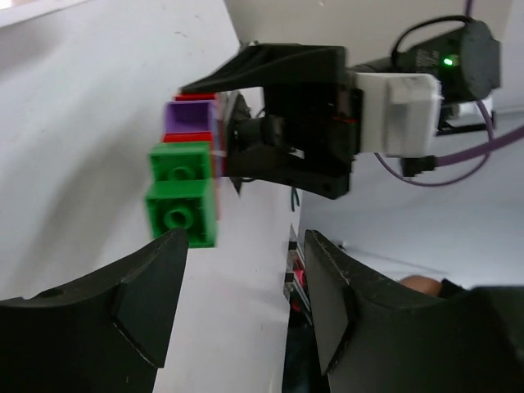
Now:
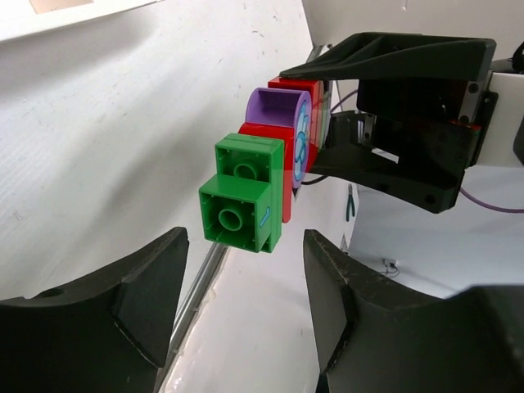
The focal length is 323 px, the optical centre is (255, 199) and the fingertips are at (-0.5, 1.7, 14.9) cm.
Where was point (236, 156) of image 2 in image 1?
[168, 162]
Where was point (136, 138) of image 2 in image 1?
[61, 155]
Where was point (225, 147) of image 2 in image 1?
[159, 154]
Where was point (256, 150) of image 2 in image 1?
[189, 151]
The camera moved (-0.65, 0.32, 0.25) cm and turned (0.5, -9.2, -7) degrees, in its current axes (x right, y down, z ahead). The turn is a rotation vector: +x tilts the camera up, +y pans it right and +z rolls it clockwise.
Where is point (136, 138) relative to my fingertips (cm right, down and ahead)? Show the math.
Match in image 1: (61, 155)
Lens distortion: small
With the camera's turn undone = (61, 155) rotated by (-0.5, 9.2, 7) degrees = (132, 143)
Disparity in y = 143 − 138 = 5 px, too small to triangulate
Depth ≈ 30.9 cm
Right of the camera = (x − centre x) × depth ÷ focal length = (136 − 255) × 30.9 ÷ 323 = -11.4 cm
Down from the camera = (y − centre y) × depth ÷ focal length = (138 − 199) × 30.9 ÷ 323 = -5.8 cm
From the fingertips = (right, down, depth) − fingertips = (-11.4, -5.8, 30.9) − (-0.5, 1.7, 14.9) = (-10.9, -7.5, 16.0) cm
Between the fingers? no
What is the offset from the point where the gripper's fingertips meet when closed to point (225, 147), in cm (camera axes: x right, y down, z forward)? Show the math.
Match in image 1: (159, 154)
Lens distortion: small
With the camera's turn undone = (159, 154) rotated by (-0.5, 9.2, 7) degrees = (219, 150)
Disparity in x = 219 − 225 = -6 px, too small to triangulate
Depth ≈ 16.4 cm
Right of the camera = (x − centre x) × depth ÷ focal length = (225 − 255) × 16.4 ÷ 323 = -1.5 cm
Down from the camera = (y − centre y) × depth ÷ focal length = (147 − 199) × 16.4 ÷ 323 = -2.6 cm
From the fingertips = (right, down, depth) − fingertips = (-1.5, -2.6, 16.4) − (-0.5, 1.7, 14.9) = (-1.0, -4.3, 1.5) cm
Between the fingers? no
